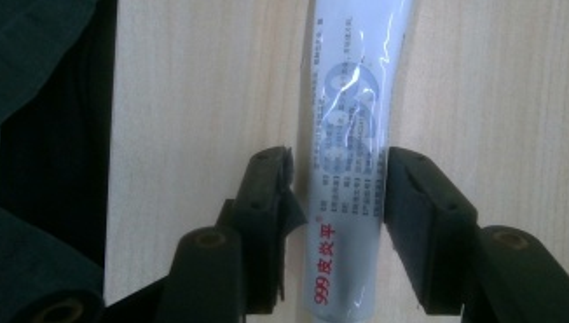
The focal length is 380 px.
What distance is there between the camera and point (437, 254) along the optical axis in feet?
0.231

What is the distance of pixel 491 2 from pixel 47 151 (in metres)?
0.230

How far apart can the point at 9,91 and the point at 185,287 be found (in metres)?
0.210

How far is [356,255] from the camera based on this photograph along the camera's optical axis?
97 millimetres

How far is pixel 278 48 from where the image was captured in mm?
123

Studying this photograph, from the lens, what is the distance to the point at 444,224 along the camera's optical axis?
69mm

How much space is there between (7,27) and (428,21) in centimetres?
21.3

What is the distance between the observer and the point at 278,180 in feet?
0.280

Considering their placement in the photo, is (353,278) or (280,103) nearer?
(353,278)

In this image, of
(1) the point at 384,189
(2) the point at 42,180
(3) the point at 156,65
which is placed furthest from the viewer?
(2) the point at 42,180

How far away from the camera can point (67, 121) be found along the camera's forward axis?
217 millimetres

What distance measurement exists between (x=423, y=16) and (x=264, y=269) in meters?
0.098

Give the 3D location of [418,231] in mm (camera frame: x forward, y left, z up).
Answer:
(77, -27, -14)

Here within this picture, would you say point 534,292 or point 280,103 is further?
point 280,103

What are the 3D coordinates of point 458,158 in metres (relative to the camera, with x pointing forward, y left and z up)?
(0.128, -0.060, 0.001)

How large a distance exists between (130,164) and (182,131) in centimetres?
2.1

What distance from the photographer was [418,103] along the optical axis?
126mm

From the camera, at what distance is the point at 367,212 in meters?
0.096

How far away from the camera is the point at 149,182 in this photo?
12.6cm

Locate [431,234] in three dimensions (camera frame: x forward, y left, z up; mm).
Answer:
(70, -28, -14)

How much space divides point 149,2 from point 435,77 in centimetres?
9.7

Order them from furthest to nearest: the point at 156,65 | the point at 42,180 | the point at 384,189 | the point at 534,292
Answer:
1. the point at 42,180
2. the point at 156,65
3. the point at 384,189
4. the point at 534,292

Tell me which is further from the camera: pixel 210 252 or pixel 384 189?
pixel 384 189
